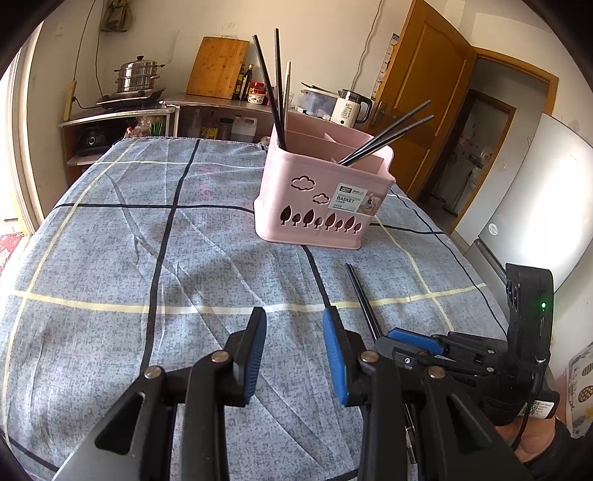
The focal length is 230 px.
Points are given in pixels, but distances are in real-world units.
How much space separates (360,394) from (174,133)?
1.263 metres

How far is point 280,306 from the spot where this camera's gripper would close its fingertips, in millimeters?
73

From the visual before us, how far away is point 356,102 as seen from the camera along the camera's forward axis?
1.046 meters

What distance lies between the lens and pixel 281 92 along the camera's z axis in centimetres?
19.2

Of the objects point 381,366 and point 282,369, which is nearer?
point 381,366

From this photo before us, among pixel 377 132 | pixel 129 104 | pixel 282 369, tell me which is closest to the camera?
pixel 282 369

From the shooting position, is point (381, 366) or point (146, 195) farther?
point (146, 195)

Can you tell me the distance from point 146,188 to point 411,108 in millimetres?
1655

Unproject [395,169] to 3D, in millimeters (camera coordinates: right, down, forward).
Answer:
(792, -656, 1548)

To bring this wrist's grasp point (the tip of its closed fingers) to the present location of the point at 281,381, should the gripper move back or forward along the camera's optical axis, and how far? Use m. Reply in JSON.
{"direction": "forward", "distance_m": 0.022}

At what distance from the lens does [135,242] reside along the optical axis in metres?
0.202

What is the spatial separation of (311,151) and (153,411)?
0.268 m

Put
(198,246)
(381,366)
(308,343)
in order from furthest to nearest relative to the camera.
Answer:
1. (198,246)
2. (308,343)
3. (381,366)

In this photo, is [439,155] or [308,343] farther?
[439,155]

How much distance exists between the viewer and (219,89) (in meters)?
1.104

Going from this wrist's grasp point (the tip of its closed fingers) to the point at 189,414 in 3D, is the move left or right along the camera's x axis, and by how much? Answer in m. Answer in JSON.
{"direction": "left", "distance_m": 0.029}

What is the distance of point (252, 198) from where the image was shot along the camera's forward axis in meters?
0.328

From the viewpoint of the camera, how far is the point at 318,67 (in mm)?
1182

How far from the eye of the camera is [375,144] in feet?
0.655

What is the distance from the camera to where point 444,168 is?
2705 millimetres

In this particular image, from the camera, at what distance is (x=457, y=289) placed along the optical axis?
0.303 metres

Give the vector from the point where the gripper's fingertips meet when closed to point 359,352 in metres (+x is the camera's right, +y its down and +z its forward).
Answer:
(0.027, 0.005, -0.047)

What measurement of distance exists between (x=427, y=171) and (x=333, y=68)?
3.723 ft

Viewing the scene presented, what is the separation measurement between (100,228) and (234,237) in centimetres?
17.2

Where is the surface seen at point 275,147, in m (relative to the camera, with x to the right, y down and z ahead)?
(-0.018, -0.110, 0.215)

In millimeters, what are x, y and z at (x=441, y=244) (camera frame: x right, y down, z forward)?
(308, -20, 402)

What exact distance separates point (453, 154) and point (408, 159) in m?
2.033
